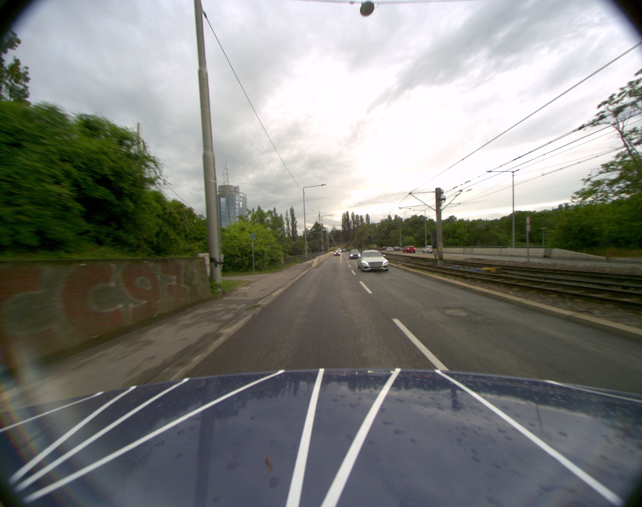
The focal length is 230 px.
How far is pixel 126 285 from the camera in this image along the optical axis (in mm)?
4437

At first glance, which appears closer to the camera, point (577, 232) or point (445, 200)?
point (445, 200)

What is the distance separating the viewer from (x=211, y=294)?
781 centimetres

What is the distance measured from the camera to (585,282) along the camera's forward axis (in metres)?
8.45

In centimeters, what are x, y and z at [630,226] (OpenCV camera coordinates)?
(2489, -239, 1822)

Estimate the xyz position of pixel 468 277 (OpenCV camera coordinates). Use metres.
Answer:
(7.95, 1.15, 12.29)

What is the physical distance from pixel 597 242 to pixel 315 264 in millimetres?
27961

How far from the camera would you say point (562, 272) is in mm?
11700

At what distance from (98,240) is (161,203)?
2.92m

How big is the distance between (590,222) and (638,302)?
22.9m

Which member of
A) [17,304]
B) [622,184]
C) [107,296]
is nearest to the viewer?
[17,304]

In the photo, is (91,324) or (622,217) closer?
(91,324)

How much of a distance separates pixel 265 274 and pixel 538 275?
1540cm

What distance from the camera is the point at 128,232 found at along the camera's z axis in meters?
6.90

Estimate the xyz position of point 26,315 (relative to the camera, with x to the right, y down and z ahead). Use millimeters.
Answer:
(-3888, 776, 2959)

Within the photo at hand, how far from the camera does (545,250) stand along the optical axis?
22.4m

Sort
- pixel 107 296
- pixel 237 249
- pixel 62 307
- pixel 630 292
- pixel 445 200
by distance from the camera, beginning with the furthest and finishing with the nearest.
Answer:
pixel 445 200 → pixel 237 249 → pixel 630 292 → pixel 107 296 → pixel 62 307

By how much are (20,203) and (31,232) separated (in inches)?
21.1

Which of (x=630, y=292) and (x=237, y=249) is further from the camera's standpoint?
(x=237, y=249)

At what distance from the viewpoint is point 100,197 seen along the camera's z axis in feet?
17.4

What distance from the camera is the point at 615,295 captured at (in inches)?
258

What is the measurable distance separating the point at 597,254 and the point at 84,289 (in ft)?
108

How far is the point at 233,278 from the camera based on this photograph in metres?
14.5
